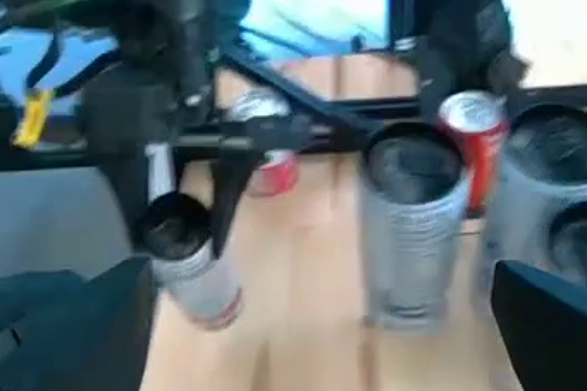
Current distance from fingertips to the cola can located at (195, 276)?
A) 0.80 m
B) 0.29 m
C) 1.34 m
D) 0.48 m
B) 0.29 m
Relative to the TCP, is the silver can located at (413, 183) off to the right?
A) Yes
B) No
A) Yes
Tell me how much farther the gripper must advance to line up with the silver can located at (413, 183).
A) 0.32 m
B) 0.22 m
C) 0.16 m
C) 0.16 m
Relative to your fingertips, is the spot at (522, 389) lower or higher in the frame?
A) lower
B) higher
A) lower
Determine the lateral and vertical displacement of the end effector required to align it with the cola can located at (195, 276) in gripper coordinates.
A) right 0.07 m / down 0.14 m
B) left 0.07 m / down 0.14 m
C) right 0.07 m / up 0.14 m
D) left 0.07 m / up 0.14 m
B) left 0.07 m / down 0.14 m
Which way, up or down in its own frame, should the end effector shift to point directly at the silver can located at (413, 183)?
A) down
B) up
A) down
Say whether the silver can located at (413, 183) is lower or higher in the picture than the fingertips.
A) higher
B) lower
A) higher
